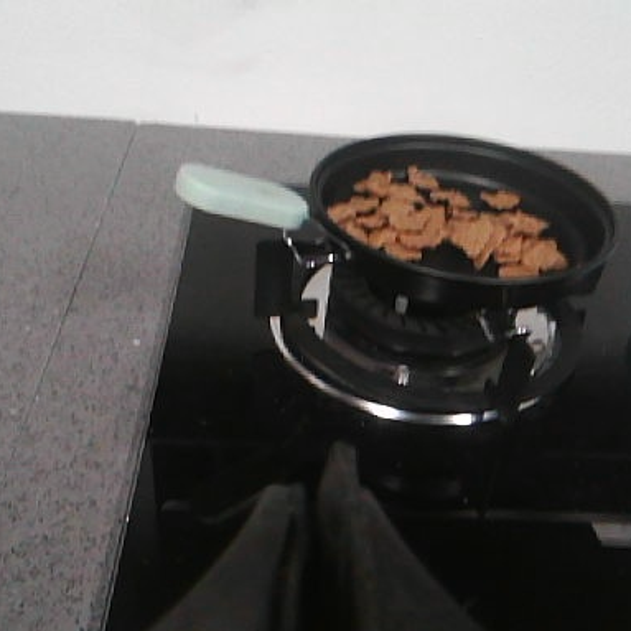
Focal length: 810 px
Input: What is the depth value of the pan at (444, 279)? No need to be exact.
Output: 38 centimeters
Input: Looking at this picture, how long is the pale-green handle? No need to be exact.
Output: 6 centimeters
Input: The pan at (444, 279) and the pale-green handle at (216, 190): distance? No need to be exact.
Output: 11 centimeters
